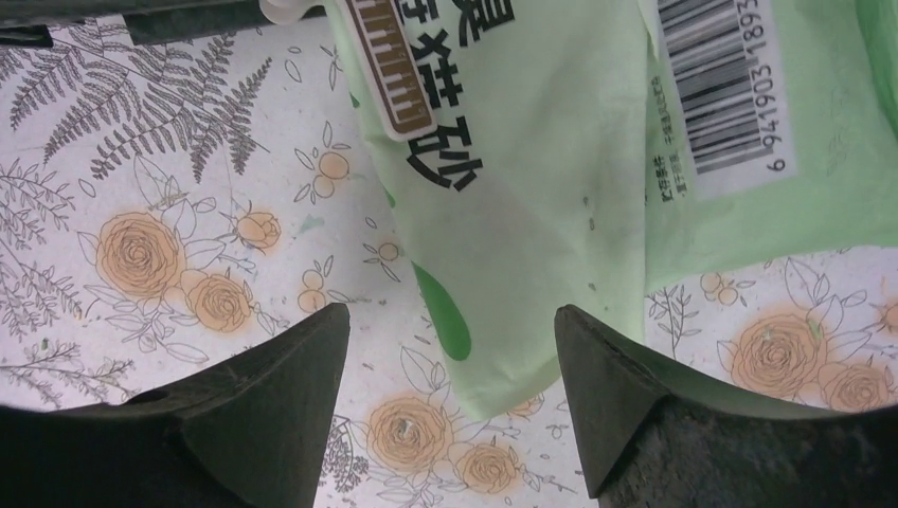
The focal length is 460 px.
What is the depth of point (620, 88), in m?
0.144
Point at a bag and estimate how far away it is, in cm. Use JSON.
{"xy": [516, 187], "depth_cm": 16.1}
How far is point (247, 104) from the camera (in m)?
0.188
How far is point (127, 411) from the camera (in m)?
0.065
